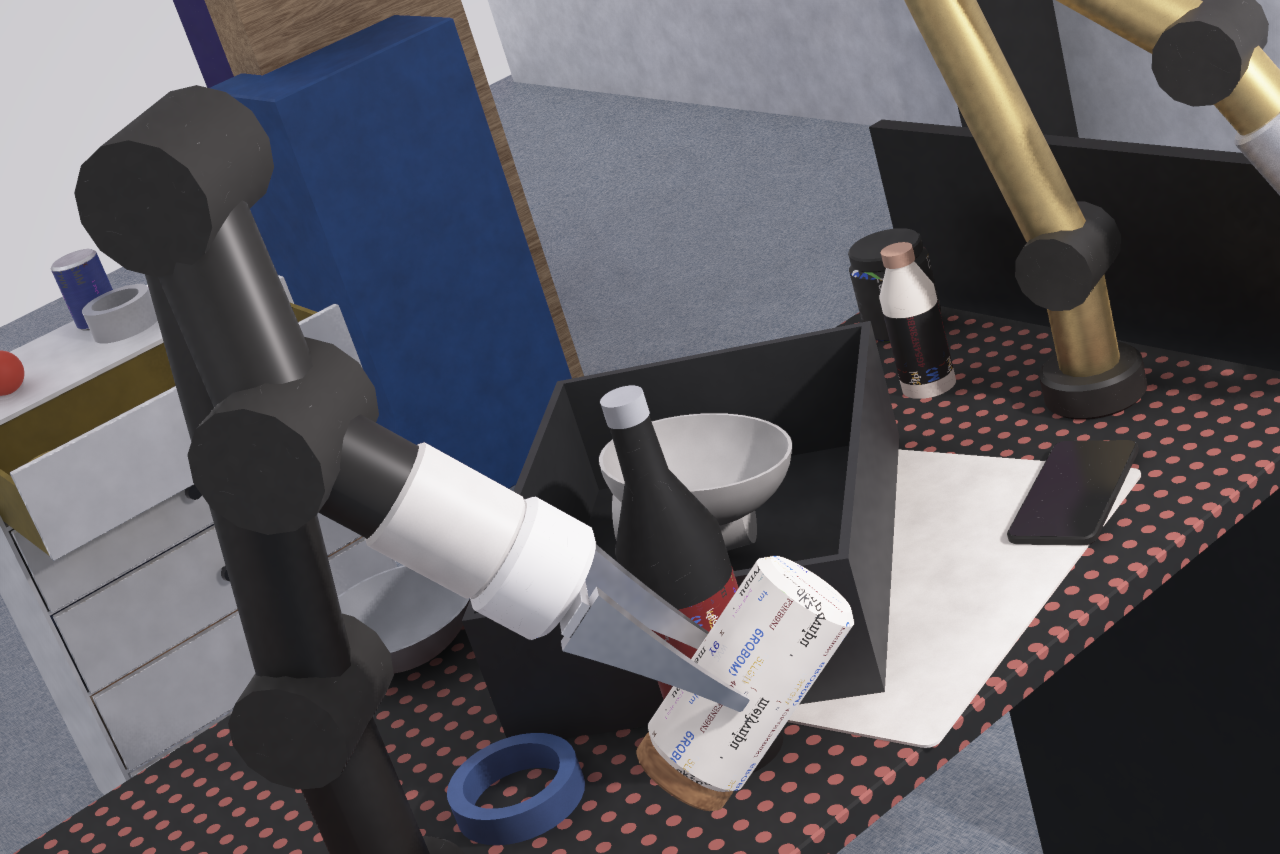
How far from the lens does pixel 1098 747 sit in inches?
88.88

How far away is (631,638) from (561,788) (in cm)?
32.4

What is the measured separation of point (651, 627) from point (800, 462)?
0.60 meters

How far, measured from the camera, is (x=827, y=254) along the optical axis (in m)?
4.46

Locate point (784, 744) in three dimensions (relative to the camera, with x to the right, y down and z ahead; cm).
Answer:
(10.6, 23.4, 142.1)

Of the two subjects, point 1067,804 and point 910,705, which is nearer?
point 910,705

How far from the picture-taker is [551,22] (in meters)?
6.21

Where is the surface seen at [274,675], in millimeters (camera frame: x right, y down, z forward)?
(-234, 159, 1234)

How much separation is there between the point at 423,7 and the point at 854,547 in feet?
8.41

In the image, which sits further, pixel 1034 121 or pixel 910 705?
pixel 1034 121

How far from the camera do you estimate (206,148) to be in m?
1.07

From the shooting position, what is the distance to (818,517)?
168.9cm

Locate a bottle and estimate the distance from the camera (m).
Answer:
(914, 325), 1.808 m

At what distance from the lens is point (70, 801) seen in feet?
10.72

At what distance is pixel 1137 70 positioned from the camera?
4.32 m

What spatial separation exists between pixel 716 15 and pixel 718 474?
13.214ft

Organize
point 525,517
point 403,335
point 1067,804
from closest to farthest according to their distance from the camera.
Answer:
point 525,517 → point 1067,804 → point 403,335

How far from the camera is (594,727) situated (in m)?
1.50
